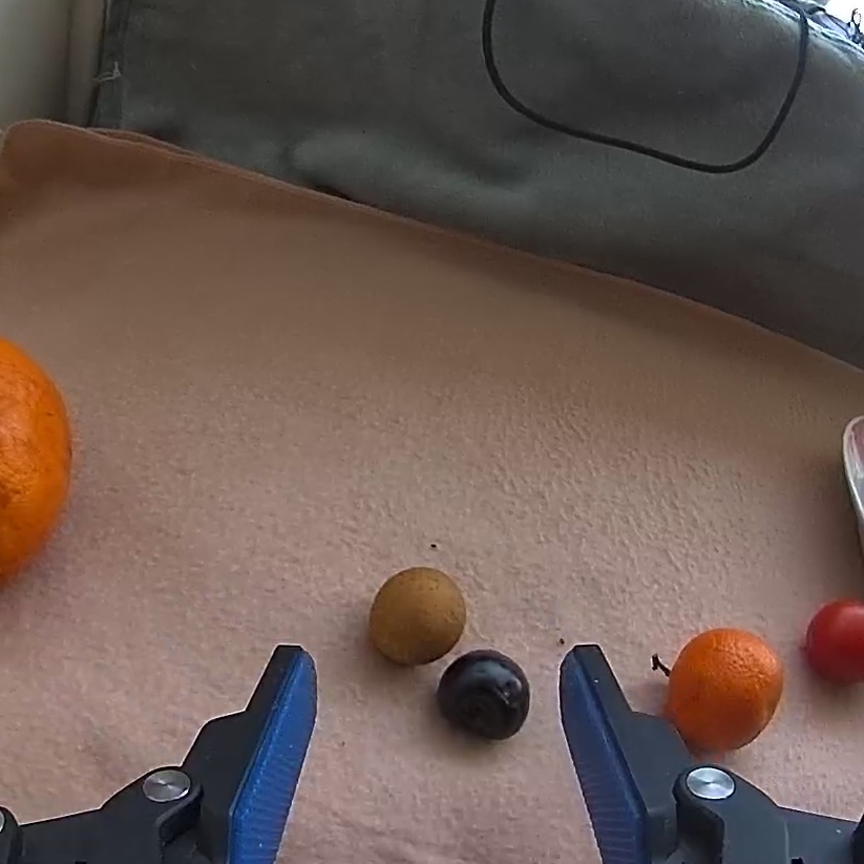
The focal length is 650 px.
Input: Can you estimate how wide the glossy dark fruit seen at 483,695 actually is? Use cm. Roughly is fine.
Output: 2 cm
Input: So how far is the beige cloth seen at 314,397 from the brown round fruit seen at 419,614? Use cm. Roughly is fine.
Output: 10 cm
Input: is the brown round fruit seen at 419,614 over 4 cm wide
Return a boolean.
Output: false
